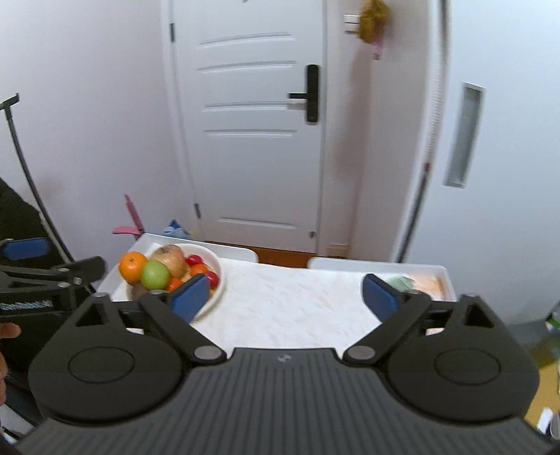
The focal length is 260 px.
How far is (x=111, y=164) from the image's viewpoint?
2.934 feet

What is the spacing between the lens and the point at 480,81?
302mm

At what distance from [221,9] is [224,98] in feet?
1.557

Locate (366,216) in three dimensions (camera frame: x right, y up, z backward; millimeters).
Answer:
(317, 4, -953)

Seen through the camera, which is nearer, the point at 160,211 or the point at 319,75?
the point at 319,75

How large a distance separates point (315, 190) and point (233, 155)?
0.471 metres

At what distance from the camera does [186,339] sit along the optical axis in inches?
2.44

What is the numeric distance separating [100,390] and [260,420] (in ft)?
0.113

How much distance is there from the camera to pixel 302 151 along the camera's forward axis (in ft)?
4.134

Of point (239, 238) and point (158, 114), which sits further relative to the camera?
point (239, 238)

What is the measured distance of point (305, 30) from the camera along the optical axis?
0.929 m

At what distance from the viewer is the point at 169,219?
140.2cm

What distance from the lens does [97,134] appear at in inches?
30.82

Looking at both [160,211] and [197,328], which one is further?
[160,211]

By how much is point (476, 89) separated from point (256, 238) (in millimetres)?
1460

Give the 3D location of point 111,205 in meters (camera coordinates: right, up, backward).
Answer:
(-0.719, 0.050, -0.927)

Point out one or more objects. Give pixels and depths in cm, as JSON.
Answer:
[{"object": "bowl", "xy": [215, 266], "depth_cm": 48.1}]

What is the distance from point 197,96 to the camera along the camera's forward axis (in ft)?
3.892
